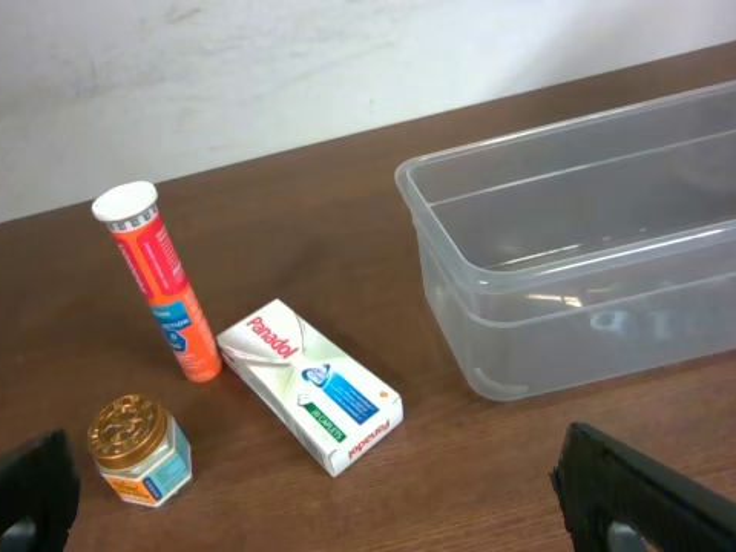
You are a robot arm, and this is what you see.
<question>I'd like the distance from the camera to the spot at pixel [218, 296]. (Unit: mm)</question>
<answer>Approximately 393 mm.</answer>
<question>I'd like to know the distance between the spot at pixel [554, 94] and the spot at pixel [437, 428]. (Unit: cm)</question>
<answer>They're about 49.1 cm apart.</answer>
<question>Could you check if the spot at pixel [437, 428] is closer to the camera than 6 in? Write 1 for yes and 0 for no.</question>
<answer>0</answer>
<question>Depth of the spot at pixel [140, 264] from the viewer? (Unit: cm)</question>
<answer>Looks like 26.0 cm.</answer>
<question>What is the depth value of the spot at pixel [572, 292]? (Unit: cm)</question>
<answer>I'd say 23.3 cm.</answer>
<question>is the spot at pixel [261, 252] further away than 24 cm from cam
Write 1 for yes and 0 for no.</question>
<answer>1</answer>
